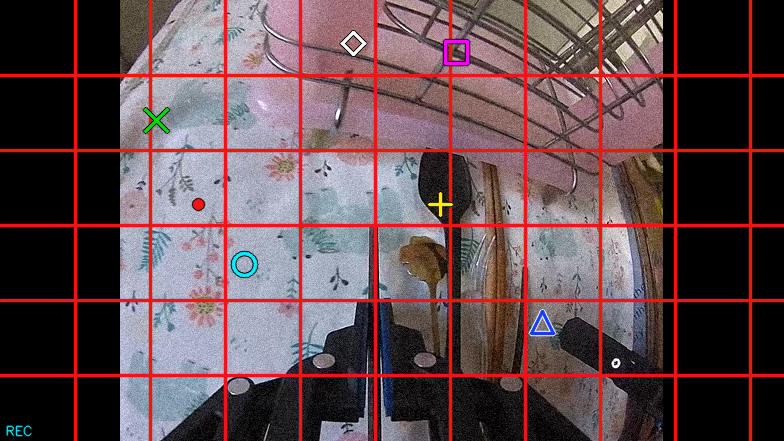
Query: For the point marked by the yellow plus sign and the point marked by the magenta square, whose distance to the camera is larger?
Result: point marked by the yellow plus sign
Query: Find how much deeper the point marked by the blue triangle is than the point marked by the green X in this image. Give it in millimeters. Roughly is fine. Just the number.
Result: 53
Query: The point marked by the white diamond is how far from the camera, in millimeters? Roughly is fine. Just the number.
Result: 108
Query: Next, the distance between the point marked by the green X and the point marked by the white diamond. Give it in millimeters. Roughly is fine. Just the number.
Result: 128
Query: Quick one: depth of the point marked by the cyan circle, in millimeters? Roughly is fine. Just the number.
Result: 119
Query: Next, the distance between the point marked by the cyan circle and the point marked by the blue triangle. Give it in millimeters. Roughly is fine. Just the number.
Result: 195
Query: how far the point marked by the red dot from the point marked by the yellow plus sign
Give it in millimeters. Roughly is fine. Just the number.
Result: 132
